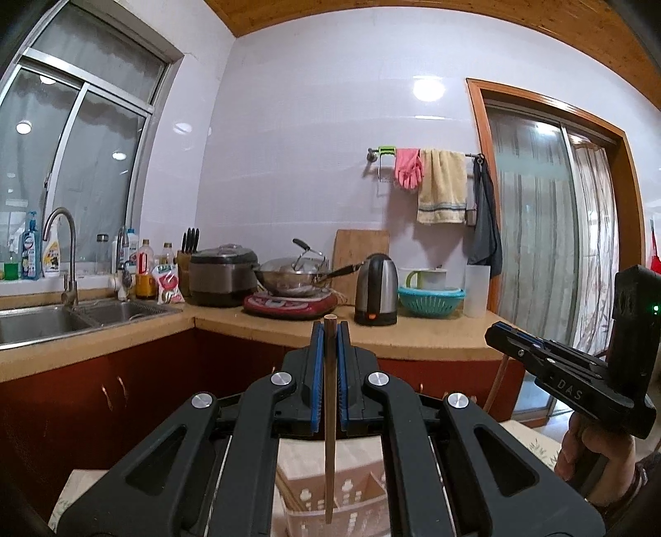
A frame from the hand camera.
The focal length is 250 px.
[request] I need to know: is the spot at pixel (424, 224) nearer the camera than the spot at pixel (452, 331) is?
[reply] no
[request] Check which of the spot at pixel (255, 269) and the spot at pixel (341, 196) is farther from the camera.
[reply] spot at pixel (341, 196)
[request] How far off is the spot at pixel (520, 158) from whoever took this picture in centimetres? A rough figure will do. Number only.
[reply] 117
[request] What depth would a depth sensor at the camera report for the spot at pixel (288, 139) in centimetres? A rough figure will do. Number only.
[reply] 130
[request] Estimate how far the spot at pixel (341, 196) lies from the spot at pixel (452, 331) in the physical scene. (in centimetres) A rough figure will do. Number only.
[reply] 82
